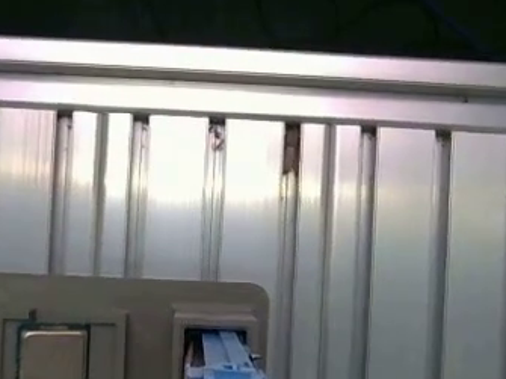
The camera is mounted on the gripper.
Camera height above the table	31.5 centimetres
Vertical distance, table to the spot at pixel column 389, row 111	0.0 centimetres
